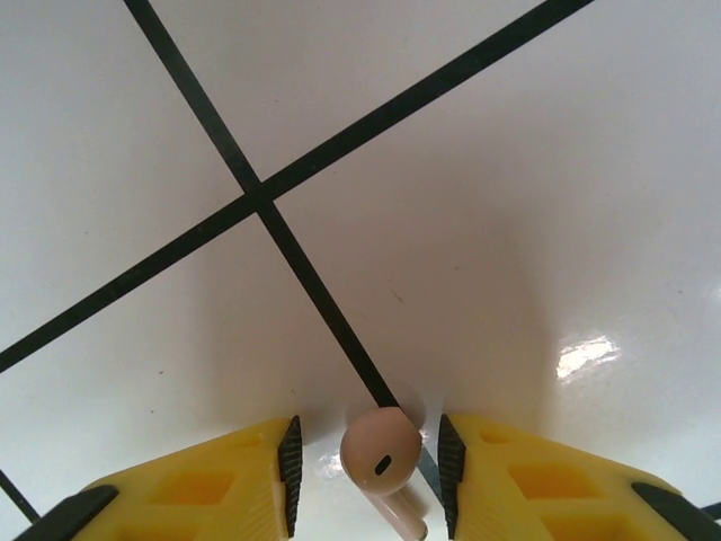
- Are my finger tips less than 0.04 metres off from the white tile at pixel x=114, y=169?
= no
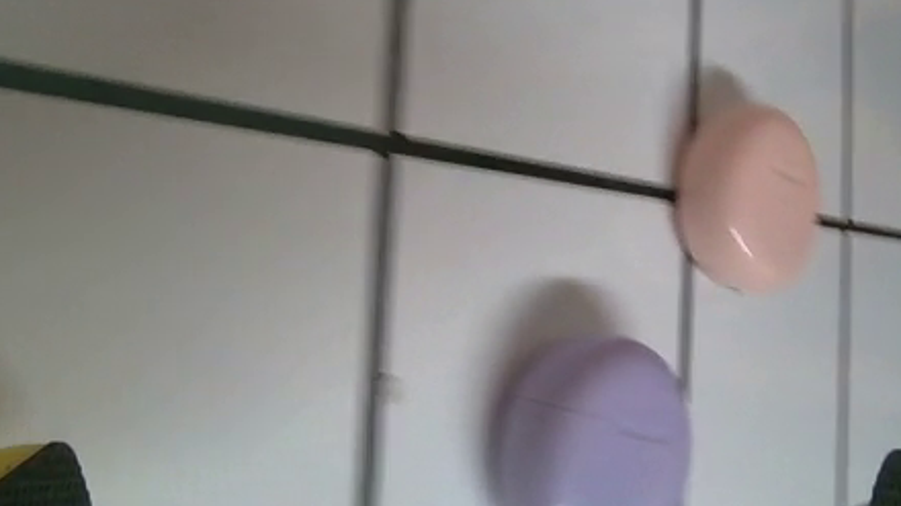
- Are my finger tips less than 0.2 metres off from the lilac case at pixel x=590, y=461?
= yes
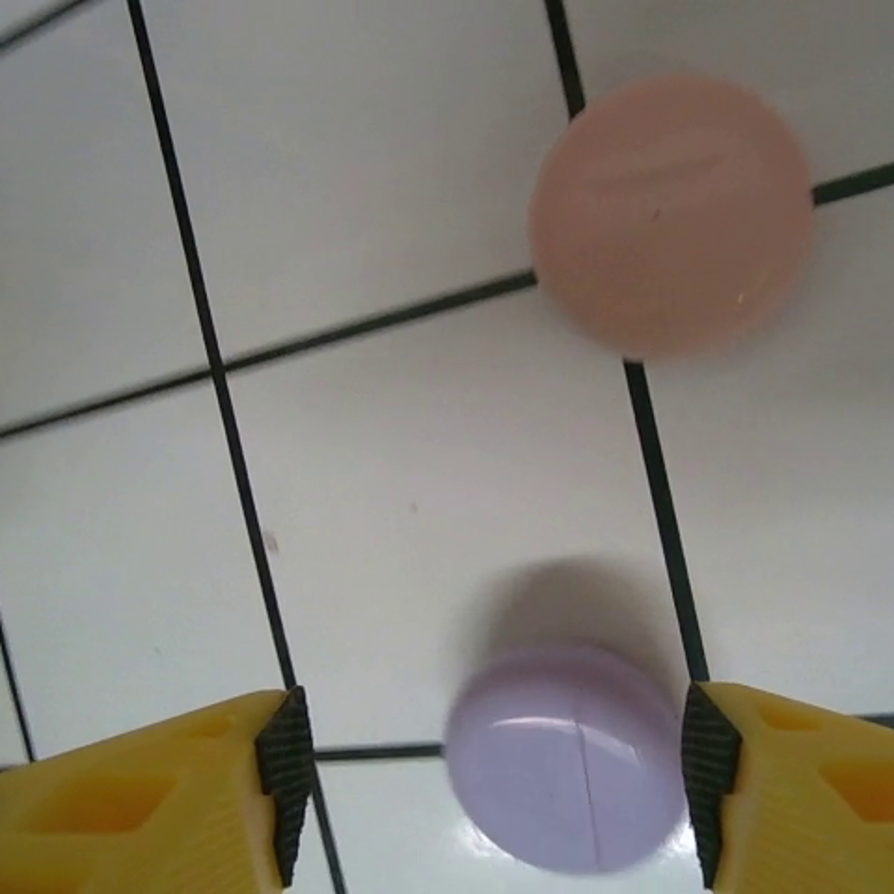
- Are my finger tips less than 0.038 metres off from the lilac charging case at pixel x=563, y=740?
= no
